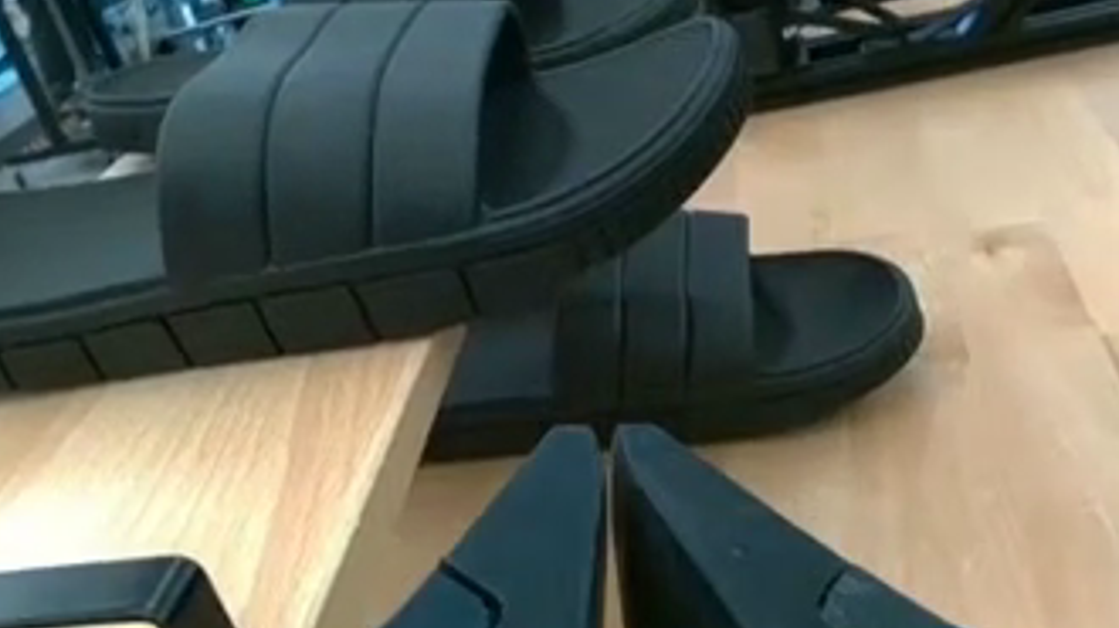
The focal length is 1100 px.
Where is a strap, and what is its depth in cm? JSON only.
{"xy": [320, 140], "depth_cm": 25.4}
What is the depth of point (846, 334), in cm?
41.9
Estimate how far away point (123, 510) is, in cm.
22.5
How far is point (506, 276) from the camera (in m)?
0.248
